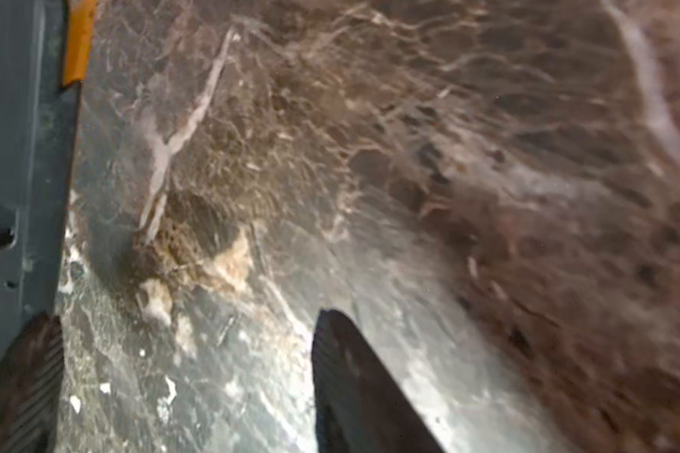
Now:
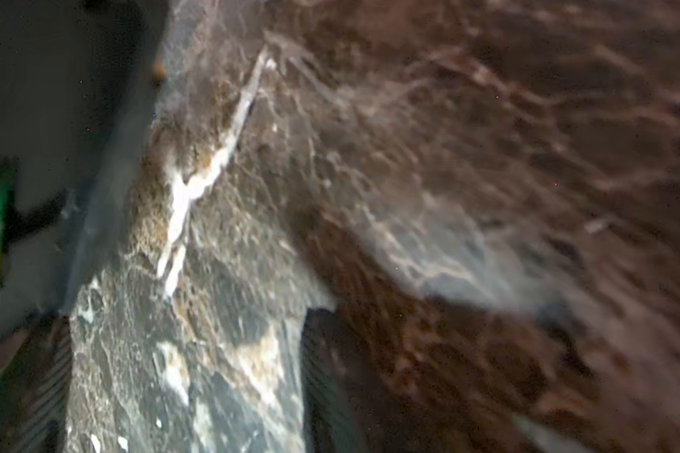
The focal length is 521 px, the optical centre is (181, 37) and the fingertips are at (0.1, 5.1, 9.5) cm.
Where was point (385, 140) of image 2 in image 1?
[321, 72]
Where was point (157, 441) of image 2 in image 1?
[140, 369]
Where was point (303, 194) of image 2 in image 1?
[264, 125]
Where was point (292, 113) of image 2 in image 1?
[254, 68]
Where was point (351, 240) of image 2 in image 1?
[300, 146]
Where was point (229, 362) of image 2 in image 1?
[207, 273]
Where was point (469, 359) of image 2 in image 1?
[380, 200]
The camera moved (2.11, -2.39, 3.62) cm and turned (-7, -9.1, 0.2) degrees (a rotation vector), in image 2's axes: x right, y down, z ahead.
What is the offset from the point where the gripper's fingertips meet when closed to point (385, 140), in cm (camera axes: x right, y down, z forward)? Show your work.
Match in image 1: (321, 72)
Lens distortion: small
Corrected for the turn = (321, 72) rotated by (7, 9.1, -0.2) degrees = (414, 8)
Parallax in y = 8 - 140 = -132 px
Pixels from centre = 8 - 37 = -29 px
Depth = (focal length * move down - pixels from centre * move ahead) / parallax = (521 * (-2.39) - (-29) * 3.62) / (-132) = (-1245.19 - (-104.98)) / (-132) = -1140.21 / (-132) = 8.6 cm
Right of the camera = (x - centre x) * depth / focal length = (385 - 181) * 8.6 / 521 = 3.4 cm
Down from the camera = (y - centre y) * depth / focal length = (140 - 37) * 8.6 / 521 = 1.7 cm
From the fingertips = (right, down, depth) - fingertips = (3.4, 1.7, 8.6) - (0.1, 5.1, 9.5) = (3.3, -3.4, -0.9) cm
Between the fingers? no
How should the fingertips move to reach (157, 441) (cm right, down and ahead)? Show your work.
Match in image 1: (140, 369)
Lens distortion: small
Corrected for the turn = (140, 369) rotated by (7, 9.1, -0.2) degrees = (224, 286)
Parallax in y = 286 - 441 = -155 px
Pixels from centre = 286 - 37 = 249 px
Depth = (focal length * move down - pixels from centre * move ahead) / parallax = (521 * (-2.39) - 249 * 3.62) / (-155) = (-1245.19 - 901.38) / (-155) = -2146.57 / (-155) = 13.8 cm
Right of the camera ~ -0.6 cm
Down from the camera ~ 10.0 cm
From the fingertips = (right, down, depth) - fingertips = (-0.6, 10.0, 13.8) - (0.1, 5.1, 9.5) = (-0.7, 4.9, 4.3) cm
Between the fingers? no
